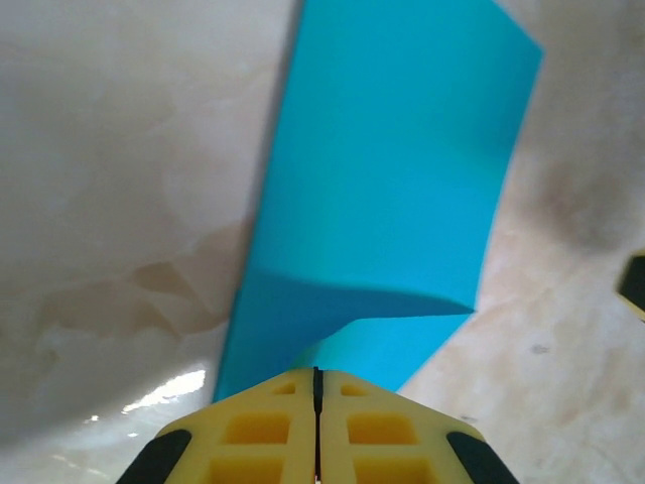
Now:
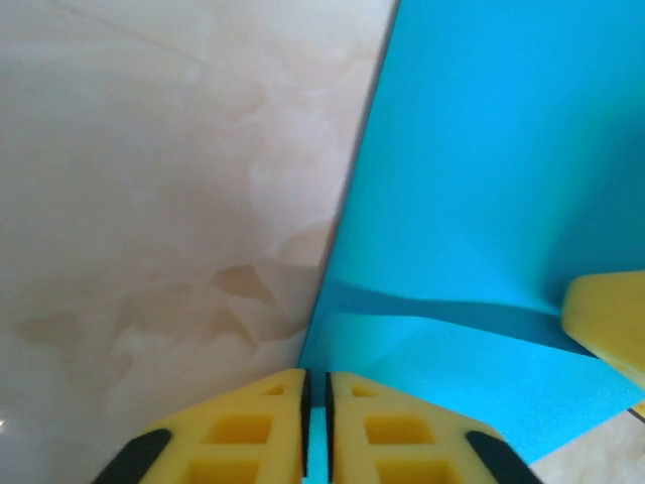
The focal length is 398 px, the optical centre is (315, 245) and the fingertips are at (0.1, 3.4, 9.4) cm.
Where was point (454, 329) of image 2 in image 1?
[378, 314]
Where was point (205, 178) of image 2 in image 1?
[119, 184]
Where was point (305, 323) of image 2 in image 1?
[227, 314]
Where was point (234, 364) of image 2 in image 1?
[158, 356]
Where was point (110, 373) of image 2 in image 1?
[34, 370]
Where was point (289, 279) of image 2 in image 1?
[208, 274]
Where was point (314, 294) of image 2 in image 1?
[235, 287]
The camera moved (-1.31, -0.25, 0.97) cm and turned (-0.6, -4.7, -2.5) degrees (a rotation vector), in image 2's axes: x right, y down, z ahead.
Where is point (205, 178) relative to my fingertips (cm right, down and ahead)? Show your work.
Match in image 1: (119, 184)
Lens distortion: small
Without the rotation = (119, 184) rotated by (0.6, 4.7, 2.5) degrees = (161, 174)
Parallax in x = 161 − 205 = -44 px
Pixels from centre = 161 − 315 = -154 px
Depth = (focal length × move right − pixels from centre × move ahead) / parallax = (398 × (-1.31) − (-154) × 0.97) / (-44) = (-521.38 − (-149.38)) / (-44) = -372 / (-44) = 8.5 cm
Right of the camera = (x − centre x) × depth / focal length = (205 − 315) × 8.5 / 398 = -2.3 cm
Down from the camera = (y − centre y) × depth / focal length = (178 − 245) × 8.5 / 398 = -1.4 cm
Offset = (right, down, depth) − fingertips = (-2.3, -1.4, 8.5) − (0.1, 3.4, 9.4) = (-2.4, -4.8, -0.9) cm
Between the fingers? no
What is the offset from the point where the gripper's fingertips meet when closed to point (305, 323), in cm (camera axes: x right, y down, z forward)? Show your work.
Match in image 1: (227, 314)
Lens distortion: small
Without the rotation = (227, 314) rotated by (0.6, 4.7, 2.5) degrees = (258, 306)
Parallax in x = 258 − 305 = -47 px
Pixels from centre = 258 − 315 = -57 px
Depth = (focal length × move right − pixels from centre × move ahead) / parallax = (398 × (-1.31) − (-57) × 0.97) / (-47) = (-521.38 − (-55.29)) / (-47) = -466.09 / (-47) = 9.9 cm
Right of the camera = (x − centre x) × depth / focal length = (305 − 315) × 9.9 / 398 = -0.2 cm
Down from the camera = (y − centre y) × depth / focal length = (323 − 245) × 9.9 / 398 = 1.9 cm
Offset = (right, down, depth) − fingertips = (-0.2, 1.9, 9.9) − (0.1, 3.4, 9.4) = (-0.3, -1.5, 0.5) cm
Between the fingers? maybe
